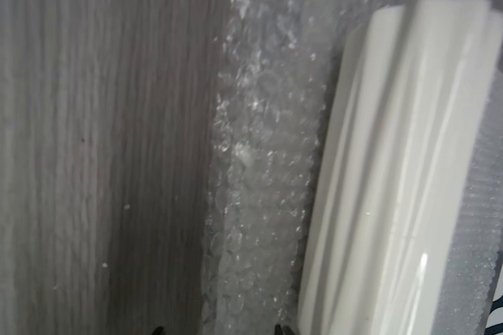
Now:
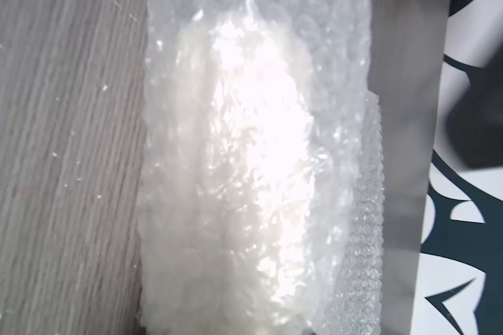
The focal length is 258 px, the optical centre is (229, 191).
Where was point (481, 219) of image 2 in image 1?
out of view
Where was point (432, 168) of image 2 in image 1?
out of view
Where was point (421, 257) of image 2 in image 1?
out of view
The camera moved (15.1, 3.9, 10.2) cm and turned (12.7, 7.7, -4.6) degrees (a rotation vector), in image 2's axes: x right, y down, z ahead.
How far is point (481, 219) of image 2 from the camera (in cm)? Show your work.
Match in image 1: out of view, so can't triangulate
Estimated depth ≈ 38.7 cm
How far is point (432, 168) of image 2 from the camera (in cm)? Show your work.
Match in image 1: out of view, so can't triangulate
Estimated depth ≈ 44.3 cm
